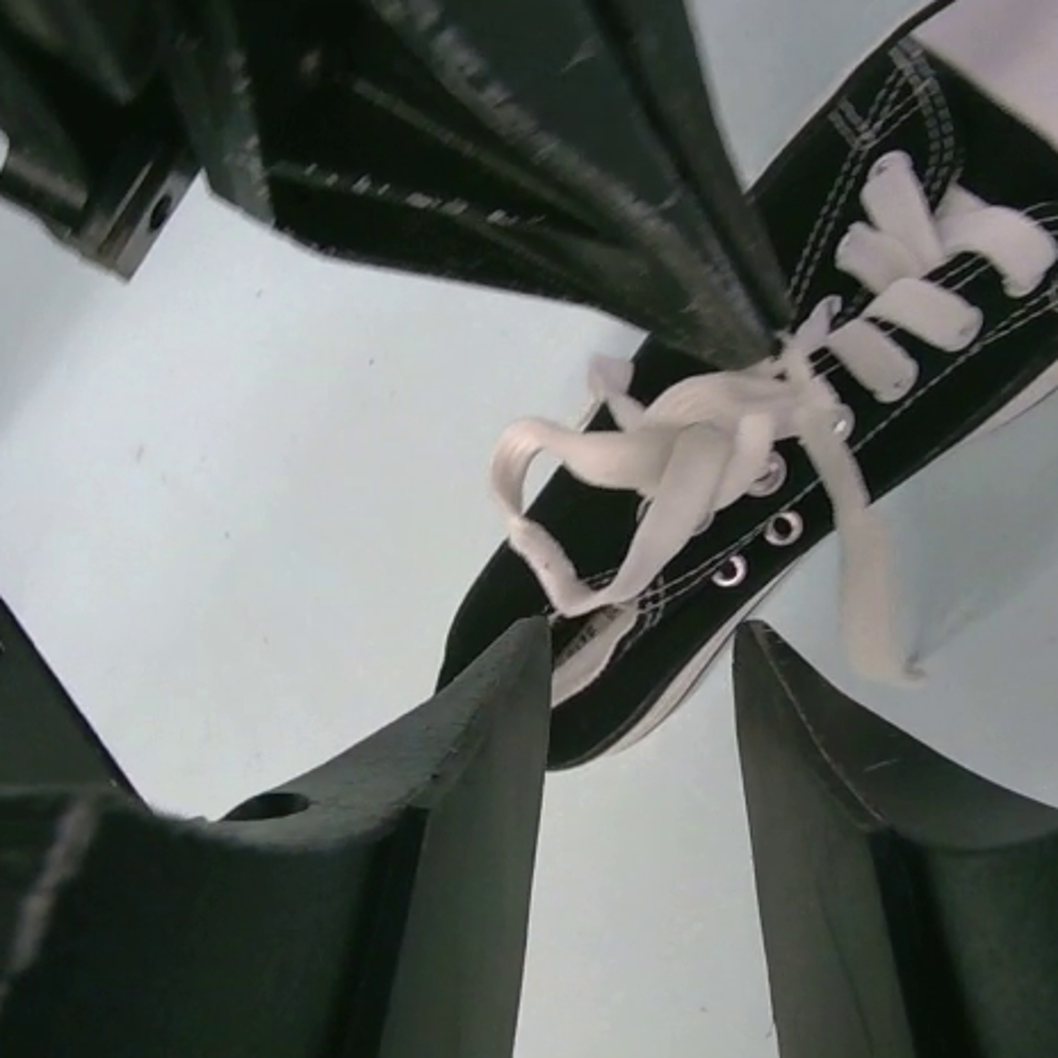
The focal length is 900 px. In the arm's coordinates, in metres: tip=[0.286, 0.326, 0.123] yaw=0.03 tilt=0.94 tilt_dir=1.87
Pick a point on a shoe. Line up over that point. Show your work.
Shoe: at (1008, 183)
Where the gripper would land: (748, 605)
Error right in the picture ≈ 0.060 m
Error up in the picture ≈ 0.088 m
Picture right, in the arm's axes = (cos(yaw), sin(yaw)) = (cos(0.03), sin(0.03)) = (1.000, 0.030)
Picture up, in the arm's axes = (-sin(yaw), cos(yaw)) = (-0.030, 1.000)
Move = error right × picture right + error up × picture up = 0.060 × (1.000, 0.030) + 0.088 × (-0.030, 1.000) = (0.057, 0.090) m
Goal = tip + move = (0.286, 0.326) + (0.057, 0.090) = (0.343, 0.416) m
Distance to move = √(0.057² + 0.090²) = 0.107 m
Lined up already (within 0.02 m)? 0.107 ≥ 0.02, so no
